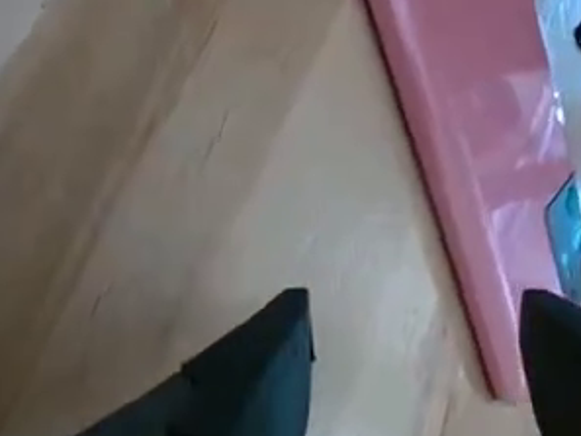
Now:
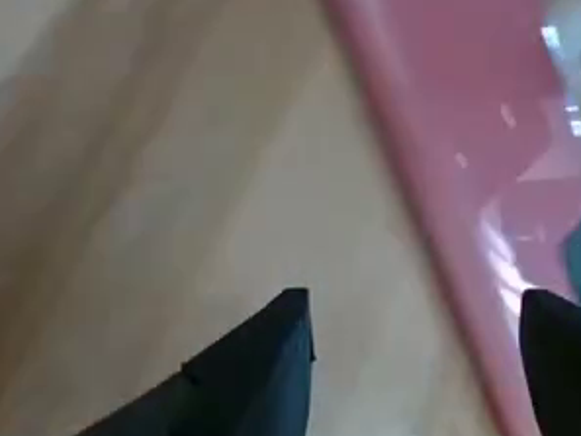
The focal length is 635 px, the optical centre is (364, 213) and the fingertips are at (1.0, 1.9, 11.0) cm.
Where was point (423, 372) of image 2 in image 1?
[424, 329]
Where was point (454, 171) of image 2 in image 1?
[461, 147]
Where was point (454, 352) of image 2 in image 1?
[452, 310]
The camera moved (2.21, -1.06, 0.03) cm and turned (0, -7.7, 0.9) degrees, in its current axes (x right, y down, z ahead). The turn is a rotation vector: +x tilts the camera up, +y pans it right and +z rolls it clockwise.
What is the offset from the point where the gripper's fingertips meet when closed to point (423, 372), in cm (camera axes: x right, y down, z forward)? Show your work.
Match in image 1: (424, 329)
Lens distortion: small
Corrected for the turn = (424, 329) rotated by (0, 7.7, -0.9) degrees = (514, 330)
Parallax in x = 514 - 423 = 91 px
Pixels from centre = 514 - 364 = 150 px
Depth = (focal length × move right - pixels from centre × move ahead) / parallax = (635 × 2.21 - 150 × 0.03) / 91 = (1403.35 - 4.5) / 91 = 1398.85 / 91 = 15.4 cm
Right of the camera = (x - centre x) × depth / focal length = (423 - 364) × 15.4 / 635 = 1.4 cm
Down from the camera = (y - centre y) × depth / focal length = (372 - 213) × 15.4 / 635 = 3.9 cm
Offset = (right, down, depth) - fingertips = (1.4, 3.9, 15.4) - (1.0, 1.9, 11.0) = (0.4, 2.0, 4.4) cm
Would the fingertips close on that exact spot? no
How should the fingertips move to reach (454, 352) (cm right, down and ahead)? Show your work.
Match in image 1: (452, 310)
Lens distortion: small
Corrected for the turn = (452, 310) rotated by (0, 7.7, -0.9) degrees = (543, 311)
Parallax in x = 543 - 454 = 89 px
Pixels from centre = 543 - 364 = 179 px
Depth = (focal length × move right - pixels from centre × move ahead) / parallax = (635 × 2.21 - 179 × 0.03) / 89 = (1403.35 - 5.37) / 89 = 1397.98 / 89 = 15.7 cm
Right of the camera = (x - centre x) × depth / focal length = (454 - 364) × 15.7 / 635 = 2.2 cm
Down from the camera = (y - centre y) × depth / focal length = (352 - 213) × 15.7 / 635 = 3.4 cm
Offset = (right, down, depth) - fingertips = (2.2, 3.4, 15.7) - (1.0, 1.9, 11.0) = (1.2, 1.5, 4.7) cm
Would the fingertips close on that exact spot? no
